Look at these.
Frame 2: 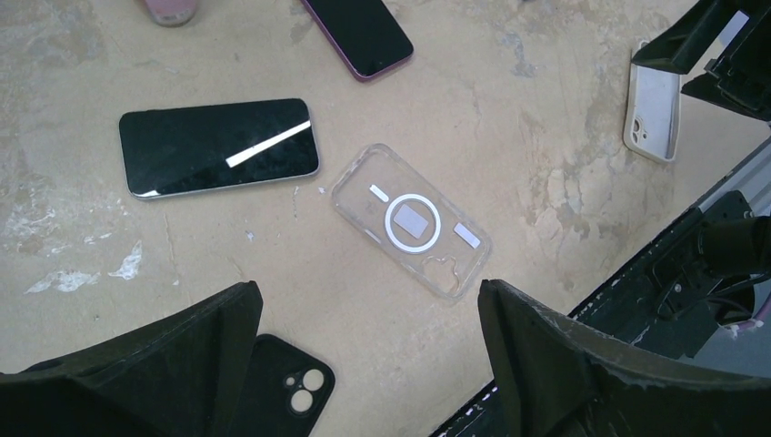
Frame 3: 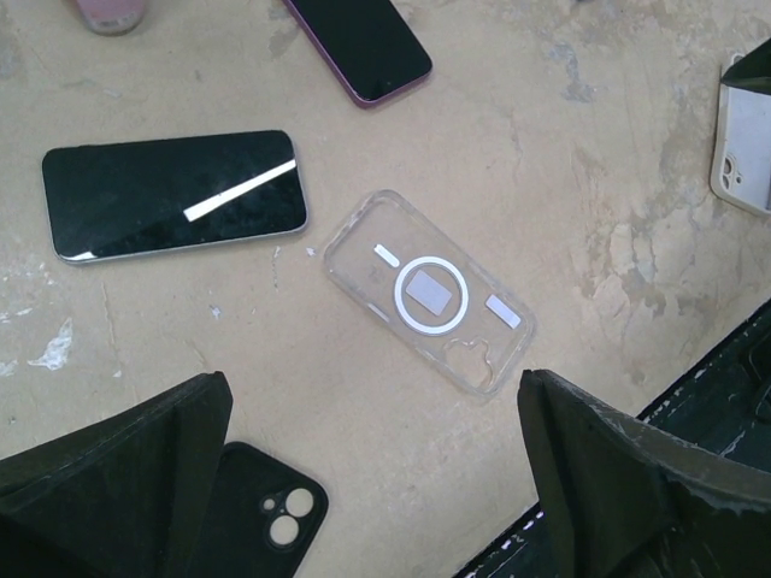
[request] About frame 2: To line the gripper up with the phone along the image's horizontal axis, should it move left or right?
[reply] left
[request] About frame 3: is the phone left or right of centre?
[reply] left
